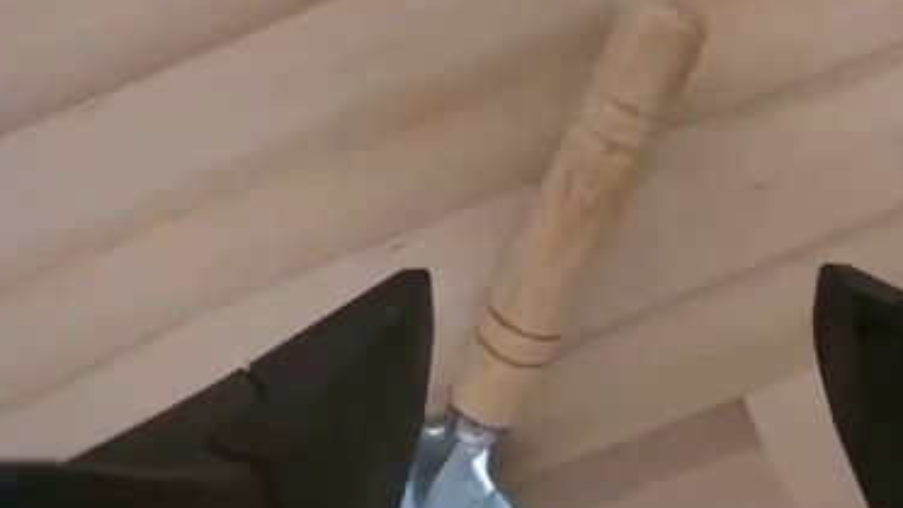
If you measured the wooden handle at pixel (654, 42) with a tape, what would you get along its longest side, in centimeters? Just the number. 9.4
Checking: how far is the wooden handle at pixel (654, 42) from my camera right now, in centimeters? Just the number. 14.1
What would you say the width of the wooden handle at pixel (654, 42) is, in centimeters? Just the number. 1.6
